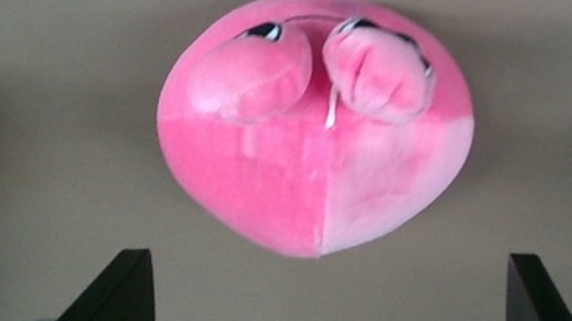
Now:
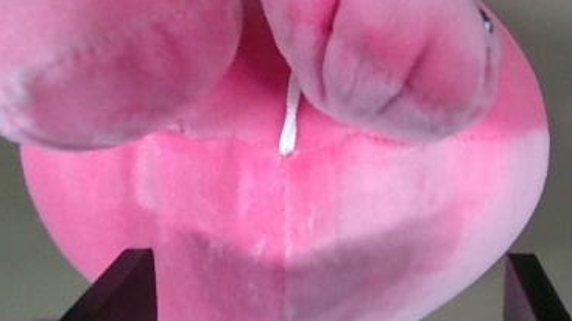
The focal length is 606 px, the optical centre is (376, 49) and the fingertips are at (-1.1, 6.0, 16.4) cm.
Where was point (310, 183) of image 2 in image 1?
[341, 142]
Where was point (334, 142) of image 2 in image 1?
[353, 122]
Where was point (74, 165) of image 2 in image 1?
[206, 132]
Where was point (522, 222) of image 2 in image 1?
[458, 172]
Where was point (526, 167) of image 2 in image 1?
[455, 139]
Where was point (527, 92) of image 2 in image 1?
[459, 94]
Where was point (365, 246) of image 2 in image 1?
[366, 177]
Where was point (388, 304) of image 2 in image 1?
[376, 212]
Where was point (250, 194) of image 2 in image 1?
[309, 147]
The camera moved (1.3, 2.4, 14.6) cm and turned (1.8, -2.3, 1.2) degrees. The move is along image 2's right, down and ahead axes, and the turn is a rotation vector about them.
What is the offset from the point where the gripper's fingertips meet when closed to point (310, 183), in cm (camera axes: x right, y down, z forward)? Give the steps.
In image 1: (341, 142)
Lens distortion: small
Without the rotation = (341, 142) rotated by (-1.8, 2.3, -1.2) degrees = (367, 162)
Disparity in x = 367 - 310 = 57 px
Pixels from centre = 367 - 376 = -9 px
Depth = (focal length * move right - pixels from centre * move ahead) / disparity = (606 * 1.3 - (-9) * 14.6) / 57 = (787.8 - (-131.4)) / 57 = 919.2 / 57 = 16.1 cm
Right of the camera = (x - centre x) * depth / focal length = (310 - 376) * 16.1 / 606 = -1.8 cm
Down from the camera = (y - centre y) * depth / focal length = (183 - 49) * 16.1 / 606 = 3.6 cm
From the fingertips = (right, down, depth) - fingertips = (-1.8, 3.6, 16.1) - (-1.1, 6.0, 16.4) = (-0.7, -2.4, -0.3) cm
Between the fingers? no
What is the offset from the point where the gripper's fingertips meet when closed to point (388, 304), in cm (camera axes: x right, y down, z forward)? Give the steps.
In image 1: (376, 212)
Lens distortion: small
Without the rotation = (376, 212) rotated by (-1.8, 2.3, -1.2) degrees = (404, 232)
Disparity in y = 232 - 304 = -72 px
Pixels from centre = 232 - 49 = 183 px
Depth = (focal length * move down - pixels from centre * move ahead) / disparity = (606 * 2.4 - 183 * 14.6) / (-72) = (1454.4 - 2671.8) / (-72) = -1217.4 / (-72) = 16.9 cm
Right of the camera = (x - centre x) * depth / focal length = (388 - 376) * 16.9 / 606 = 0.3 cm
Down from the camera = (y - centre y) * depth / focal length = (304 - 49) * 16.9 / 606 = 7.1 cm
From the fingertips = (right, down, depth) - fingertips = (0.3, 7.1, 16.9) - (-1.1, 6.0, 16.4) = (1.4, 1.1, 0.5) cm
Between the fingers? maybe
